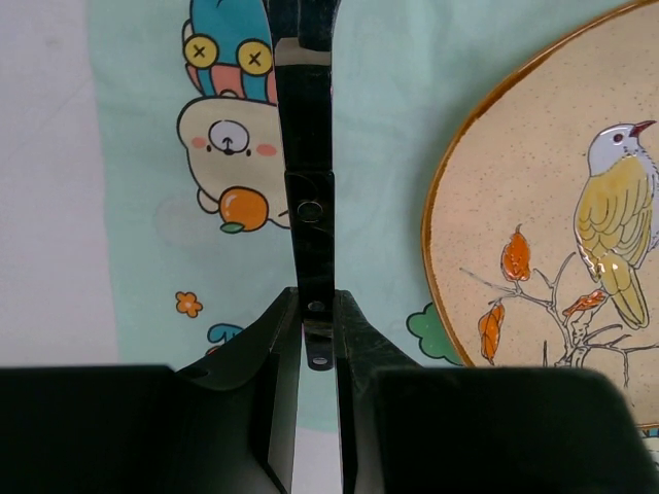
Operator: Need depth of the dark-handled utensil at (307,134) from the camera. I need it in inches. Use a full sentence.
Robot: The distance from the camera to the dark-handled utensil at (307,134) is 3.5 in.
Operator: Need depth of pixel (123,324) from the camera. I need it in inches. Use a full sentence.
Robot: The distance from the camera to pixel (123,324) is 9.5 in.
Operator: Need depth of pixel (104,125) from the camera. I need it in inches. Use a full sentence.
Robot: The distance from the camera to pixel (104,125) is 7.8 in.
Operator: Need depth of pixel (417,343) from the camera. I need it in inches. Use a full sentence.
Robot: The distance from the camera to pixel (417,343) is 8.9 in.
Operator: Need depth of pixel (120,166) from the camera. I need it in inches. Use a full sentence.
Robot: The distance from the camera to pixel (120,166) is 8.1 in.
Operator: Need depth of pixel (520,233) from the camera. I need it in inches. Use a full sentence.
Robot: The distance from the camera to pixel (520,233) is 7.4 in.
